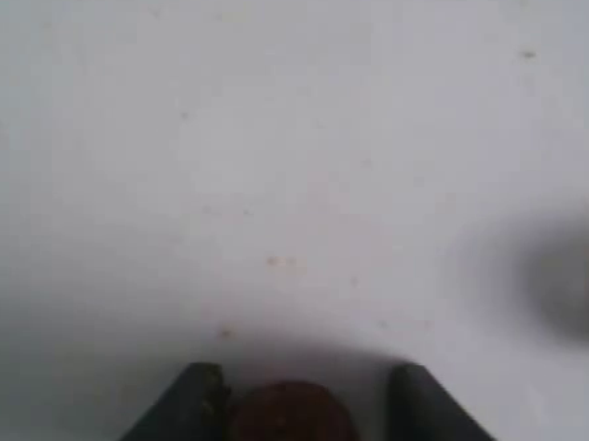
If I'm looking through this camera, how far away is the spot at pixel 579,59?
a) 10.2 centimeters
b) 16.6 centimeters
a) 10.2 centimeters
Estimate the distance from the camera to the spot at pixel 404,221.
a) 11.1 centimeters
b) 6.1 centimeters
a) 11.1 centimeters
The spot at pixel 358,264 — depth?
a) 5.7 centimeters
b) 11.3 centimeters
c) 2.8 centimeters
b) 11.3 centimeters
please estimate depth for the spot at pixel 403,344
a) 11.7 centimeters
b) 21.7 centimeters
a) 11.7 centimeters
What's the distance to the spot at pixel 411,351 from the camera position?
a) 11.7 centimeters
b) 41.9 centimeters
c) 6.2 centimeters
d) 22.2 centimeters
a) 11.7 centimeters
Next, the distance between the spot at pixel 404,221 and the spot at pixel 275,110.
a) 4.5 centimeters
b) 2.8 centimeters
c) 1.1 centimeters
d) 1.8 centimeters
b) 2.8 centimeters
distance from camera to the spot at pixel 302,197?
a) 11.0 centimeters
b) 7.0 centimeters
a) 11.0 centimeters
